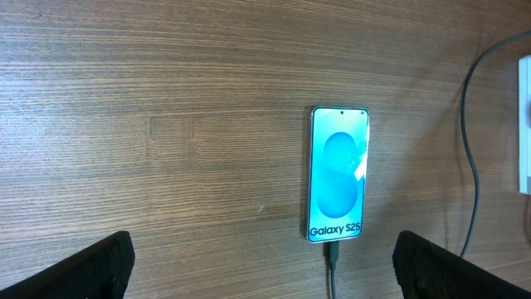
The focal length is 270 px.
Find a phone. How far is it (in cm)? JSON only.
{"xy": [340, 123], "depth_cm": 28.7}
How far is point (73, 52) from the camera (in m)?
0.21
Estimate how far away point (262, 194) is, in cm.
27.6
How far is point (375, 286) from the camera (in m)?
0.34
